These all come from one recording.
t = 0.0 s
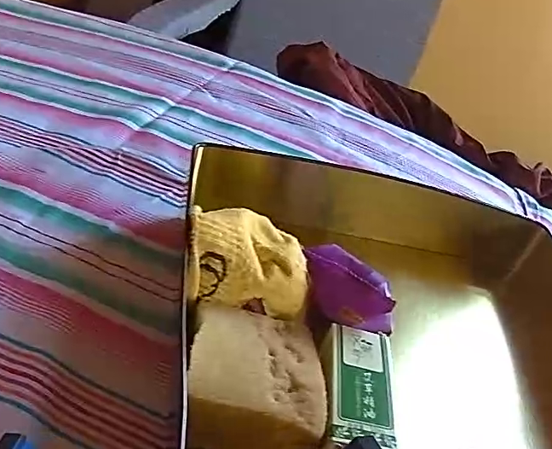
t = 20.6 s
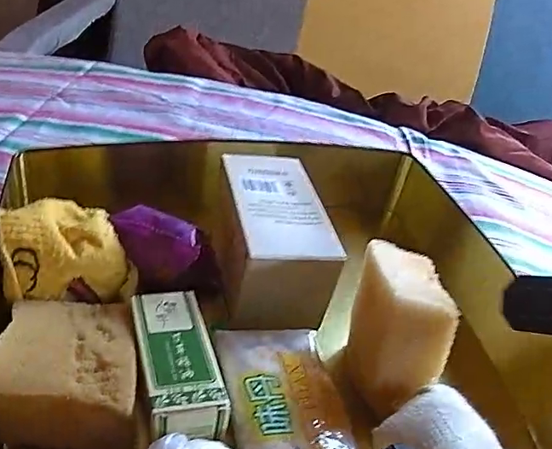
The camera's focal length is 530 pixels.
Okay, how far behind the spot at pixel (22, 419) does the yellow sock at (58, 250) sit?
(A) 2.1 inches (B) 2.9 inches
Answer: A
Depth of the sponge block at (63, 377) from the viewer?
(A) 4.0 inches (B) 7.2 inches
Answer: B
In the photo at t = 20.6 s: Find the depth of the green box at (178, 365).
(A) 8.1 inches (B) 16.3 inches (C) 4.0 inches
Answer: A
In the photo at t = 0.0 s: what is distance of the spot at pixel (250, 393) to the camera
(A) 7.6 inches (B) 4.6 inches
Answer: A
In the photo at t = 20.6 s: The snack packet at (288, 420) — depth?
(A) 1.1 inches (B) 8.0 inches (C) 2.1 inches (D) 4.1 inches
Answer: B
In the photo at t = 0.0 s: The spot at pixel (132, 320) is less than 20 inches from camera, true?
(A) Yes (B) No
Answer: A
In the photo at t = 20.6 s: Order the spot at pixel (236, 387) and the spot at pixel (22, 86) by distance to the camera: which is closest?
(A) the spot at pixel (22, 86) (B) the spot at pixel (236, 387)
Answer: B
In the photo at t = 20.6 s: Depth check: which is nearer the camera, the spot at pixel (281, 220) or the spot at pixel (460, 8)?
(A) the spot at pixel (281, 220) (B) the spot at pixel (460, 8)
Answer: A
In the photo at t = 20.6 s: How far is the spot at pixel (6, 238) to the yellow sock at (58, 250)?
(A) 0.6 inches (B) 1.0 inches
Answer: B
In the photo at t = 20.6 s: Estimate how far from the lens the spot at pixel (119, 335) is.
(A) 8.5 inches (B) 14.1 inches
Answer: A
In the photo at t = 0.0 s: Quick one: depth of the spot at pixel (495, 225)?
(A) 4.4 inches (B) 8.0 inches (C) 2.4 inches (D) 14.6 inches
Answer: D
